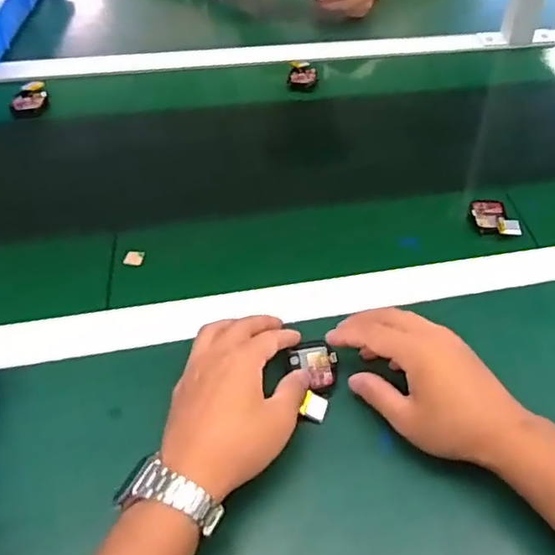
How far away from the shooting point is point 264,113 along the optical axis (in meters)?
1.27

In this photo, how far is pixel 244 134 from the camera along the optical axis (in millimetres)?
1302

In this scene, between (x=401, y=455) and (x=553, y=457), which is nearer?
(x=553, y=457)

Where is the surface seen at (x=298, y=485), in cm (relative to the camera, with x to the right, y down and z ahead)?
(1.9, 13.8, 42.2)

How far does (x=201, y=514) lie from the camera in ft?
1.20

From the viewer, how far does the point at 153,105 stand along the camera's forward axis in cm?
83.6

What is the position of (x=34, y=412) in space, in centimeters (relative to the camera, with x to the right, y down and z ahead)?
(-18.5, 10.0, 51.8)

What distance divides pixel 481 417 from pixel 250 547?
168 mm

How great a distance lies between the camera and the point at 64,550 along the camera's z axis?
1.685 ft

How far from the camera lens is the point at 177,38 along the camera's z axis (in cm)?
87.8

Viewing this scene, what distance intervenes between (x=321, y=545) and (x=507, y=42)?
2.349 feet

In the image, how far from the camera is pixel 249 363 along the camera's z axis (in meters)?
0.42

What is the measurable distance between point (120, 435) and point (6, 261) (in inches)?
10.68

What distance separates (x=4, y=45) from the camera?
78.6cm

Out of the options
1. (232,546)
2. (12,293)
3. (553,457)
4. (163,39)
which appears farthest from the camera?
(163,39)

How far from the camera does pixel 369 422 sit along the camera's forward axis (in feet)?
1.46

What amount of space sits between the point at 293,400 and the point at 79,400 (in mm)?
216

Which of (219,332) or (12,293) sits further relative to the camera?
(12,293)

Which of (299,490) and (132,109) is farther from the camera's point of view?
(132,109)

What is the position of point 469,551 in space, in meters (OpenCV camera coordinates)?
(0.128, 0.175, 0.389)

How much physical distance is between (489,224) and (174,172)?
0.87 m

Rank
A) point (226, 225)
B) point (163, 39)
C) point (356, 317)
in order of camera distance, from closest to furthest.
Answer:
point (356, 317) < point (226, 225) < point (163, 39)

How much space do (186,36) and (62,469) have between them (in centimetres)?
62.6
